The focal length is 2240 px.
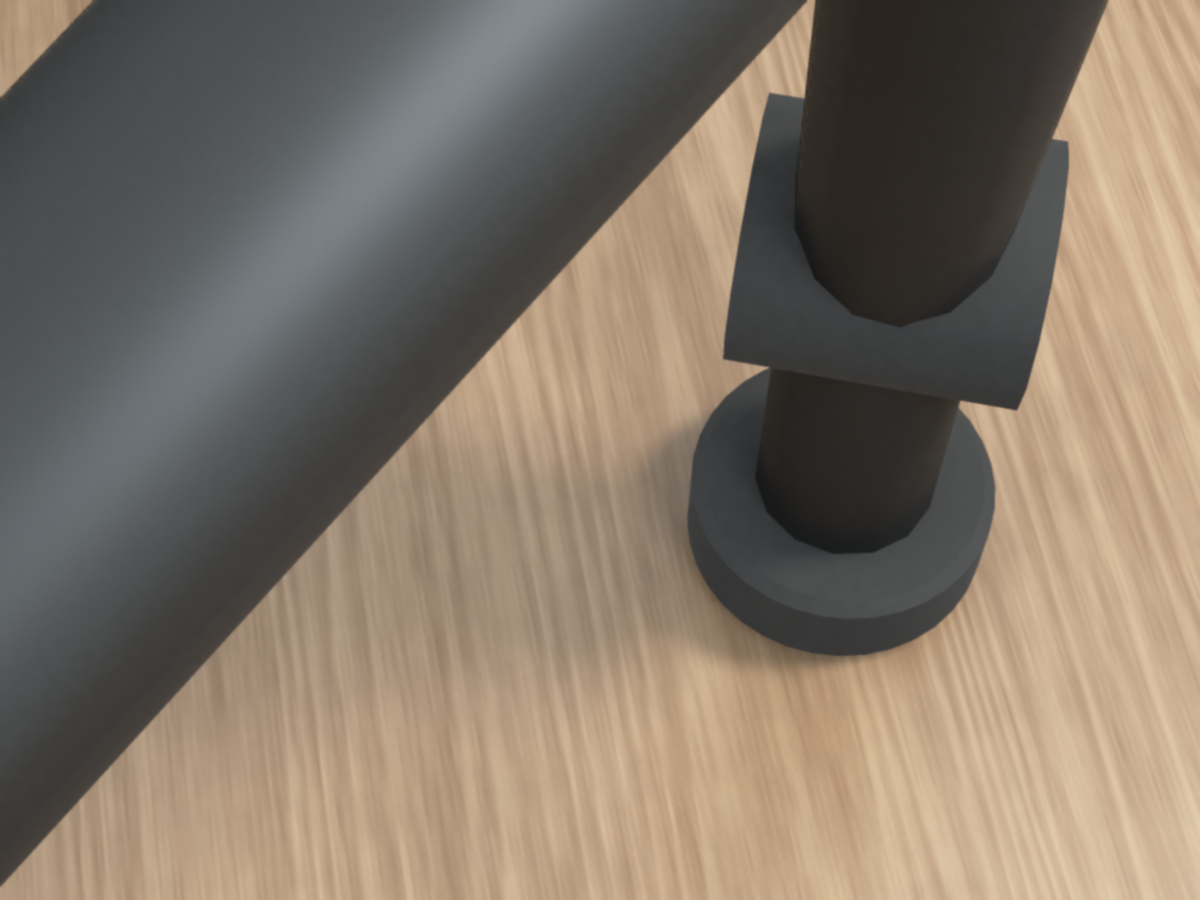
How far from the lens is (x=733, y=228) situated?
81.7 cm

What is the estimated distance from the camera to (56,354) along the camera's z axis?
8.60 inches

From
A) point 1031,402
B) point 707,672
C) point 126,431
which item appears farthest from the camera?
point 1031,402

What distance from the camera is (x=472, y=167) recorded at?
0.228 meters

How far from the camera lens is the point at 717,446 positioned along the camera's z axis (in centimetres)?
72.8

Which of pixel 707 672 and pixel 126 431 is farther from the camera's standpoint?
pixel 707 672

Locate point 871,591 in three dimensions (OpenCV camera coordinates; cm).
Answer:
(8.5, 4.4, 70.2)

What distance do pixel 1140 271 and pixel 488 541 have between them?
258mm

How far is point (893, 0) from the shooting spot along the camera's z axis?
40.9 centimetres

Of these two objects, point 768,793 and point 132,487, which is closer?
point 132,487

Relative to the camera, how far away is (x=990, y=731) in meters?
0.716

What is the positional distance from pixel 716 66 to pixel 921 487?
1.487 feet

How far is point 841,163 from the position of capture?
499 mm

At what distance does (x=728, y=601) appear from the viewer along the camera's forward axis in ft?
2.388

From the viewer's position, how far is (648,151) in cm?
24.6

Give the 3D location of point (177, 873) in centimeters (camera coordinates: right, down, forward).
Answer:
(-13.0, 13.0, 68.8)

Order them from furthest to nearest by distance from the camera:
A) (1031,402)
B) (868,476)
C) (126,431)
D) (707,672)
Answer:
1. (1031,402)
2. (707,672)
3. (868,476)
4. (126,431)

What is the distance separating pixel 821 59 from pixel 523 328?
33.4 cm

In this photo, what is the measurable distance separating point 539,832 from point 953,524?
6.42 inches

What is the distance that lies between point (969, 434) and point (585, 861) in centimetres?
18.6

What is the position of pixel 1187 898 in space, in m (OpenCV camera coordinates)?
(0.180, 0.138, 0.689)

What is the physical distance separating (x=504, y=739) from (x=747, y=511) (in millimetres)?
106

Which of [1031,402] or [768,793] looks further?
[1031,402]
